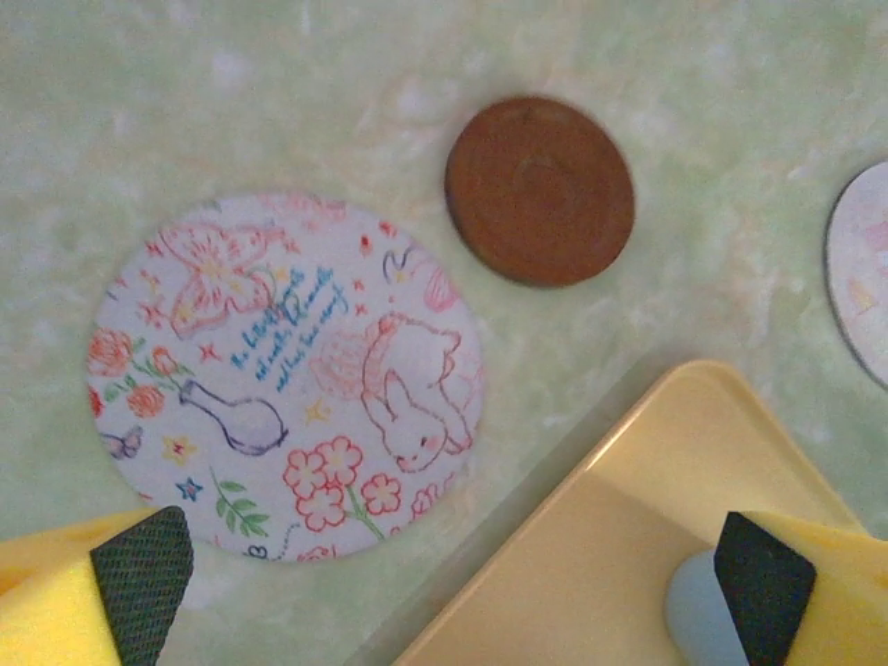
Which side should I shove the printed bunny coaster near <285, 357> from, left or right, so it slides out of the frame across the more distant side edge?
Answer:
left
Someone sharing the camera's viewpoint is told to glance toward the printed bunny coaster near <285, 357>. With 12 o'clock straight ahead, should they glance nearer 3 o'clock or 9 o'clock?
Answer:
9 o'clock
